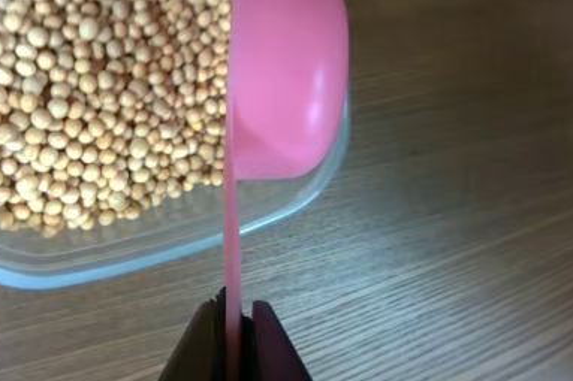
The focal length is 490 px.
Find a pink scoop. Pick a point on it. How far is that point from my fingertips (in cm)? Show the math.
Where the fingertips would meet: at (235, 325), depth ~ 9.5 cm
Pink scoop: at (289, 14), depth ~ 13.4 cm
Ahead = object depth - fingertip depth = 13.4 - 9.5 = 3.9 cm
Right of the fingertips ~ 1.5 cm
Down from the fingertips ~ -7.1 cm
Total distance = sqrt(ahead**2 + right**2 + down**2) = sqrt(3.9**2 + 1.5**2 + (-7.1)**2) = 8.2 cm
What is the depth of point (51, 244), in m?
0.18
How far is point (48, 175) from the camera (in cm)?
17.8
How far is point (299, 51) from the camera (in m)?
0.13
